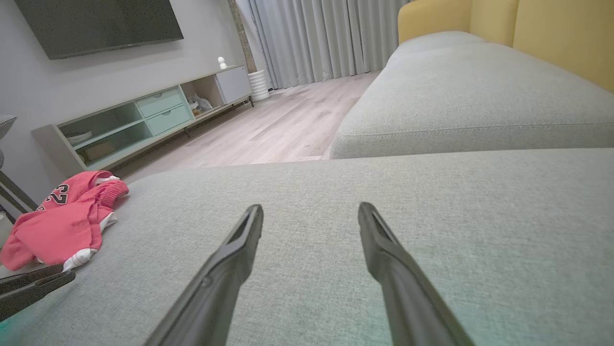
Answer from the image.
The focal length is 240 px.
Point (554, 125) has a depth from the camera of 37 cm.
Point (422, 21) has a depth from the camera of 215 cm.
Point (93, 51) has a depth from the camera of 164 cm.
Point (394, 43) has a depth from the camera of 290 cm.
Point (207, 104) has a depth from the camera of 248 cm.
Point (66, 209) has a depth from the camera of 31 cm.
